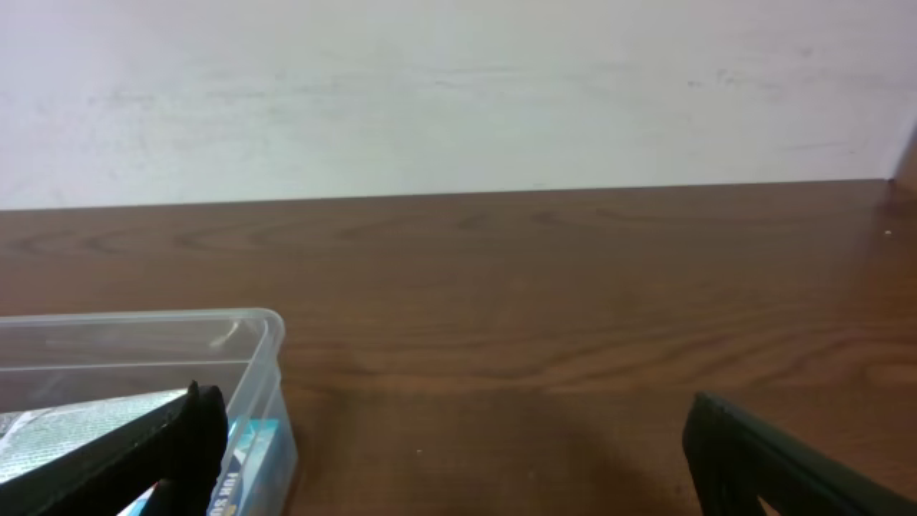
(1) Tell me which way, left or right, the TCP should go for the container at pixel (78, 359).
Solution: Left
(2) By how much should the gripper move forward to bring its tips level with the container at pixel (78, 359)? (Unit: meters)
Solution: 0.156 meters
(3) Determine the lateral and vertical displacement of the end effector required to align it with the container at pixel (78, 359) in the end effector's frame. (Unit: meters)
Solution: 0.231 meters to the left and 0.103 meters down
